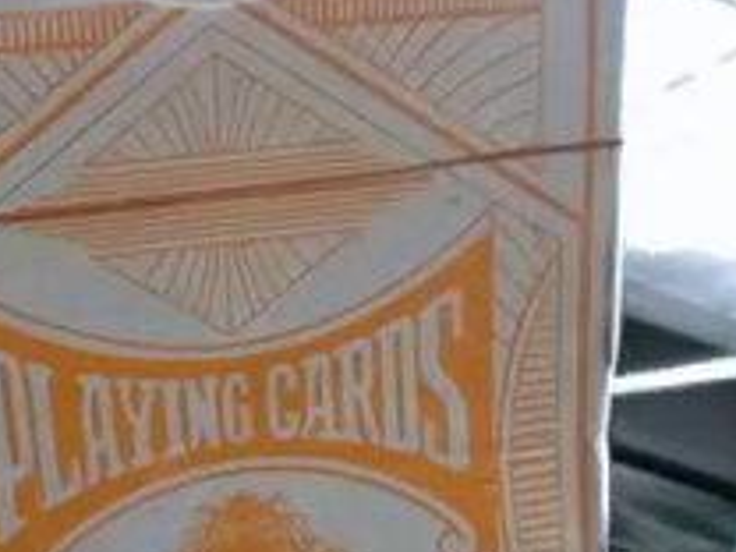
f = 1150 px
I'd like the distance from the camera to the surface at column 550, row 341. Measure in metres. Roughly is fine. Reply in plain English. From the viewpoint of this photo, the surface at column 550, row 341 is 0.10 m away.
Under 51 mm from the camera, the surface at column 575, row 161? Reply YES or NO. NO
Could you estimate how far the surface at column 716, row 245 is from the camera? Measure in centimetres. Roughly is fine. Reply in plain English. From the lens, the surface at column 716, row 245 is about 406 cm away.
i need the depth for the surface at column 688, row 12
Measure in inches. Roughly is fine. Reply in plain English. Relative to the camera, the surface at column 688, row 12 sits at a depth of 119 in.
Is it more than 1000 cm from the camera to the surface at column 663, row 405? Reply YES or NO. NO
